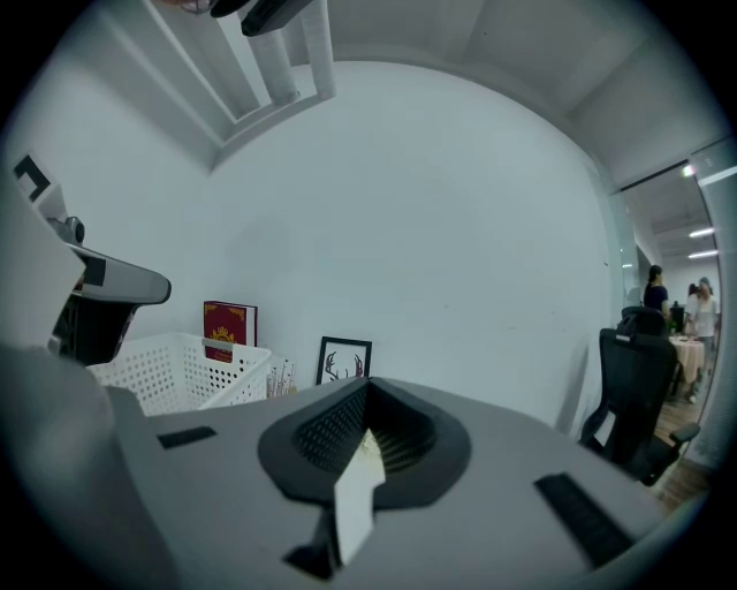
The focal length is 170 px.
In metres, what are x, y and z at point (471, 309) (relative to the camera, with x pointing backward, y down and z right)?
(-0.528, 0.069, 0.350)

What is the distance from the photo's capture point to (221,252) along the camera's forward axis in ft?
1.700

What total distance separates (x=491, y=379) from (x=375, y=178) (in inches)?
32.36

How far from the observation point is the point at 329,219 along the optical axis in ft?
1.752

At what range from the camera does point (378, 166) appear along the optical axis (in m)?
0.550

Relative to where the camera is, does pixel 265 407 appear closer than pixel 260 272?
Yes

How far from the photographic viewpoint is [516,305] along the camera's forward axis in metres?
0.536

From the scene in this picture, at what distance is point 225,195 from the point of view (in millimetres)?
530

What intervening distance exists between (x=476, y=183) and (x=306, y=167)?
65.0 centimetres

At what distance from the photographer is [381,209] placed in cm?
54.0

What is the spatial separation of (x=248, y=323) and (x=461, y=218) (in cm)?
74.1

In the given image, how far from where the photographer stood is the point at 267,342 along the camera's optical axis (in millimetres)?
503

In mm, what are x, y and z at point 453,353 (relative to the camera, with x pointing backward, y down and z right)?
(-510, 209, 280)

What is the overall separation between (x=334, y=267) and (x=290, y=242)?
6.66 inches

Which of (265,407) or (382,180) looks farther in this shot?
(382,180)

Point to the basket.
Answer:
(173,369)

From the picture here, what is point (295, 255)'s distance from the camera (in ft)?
1.721
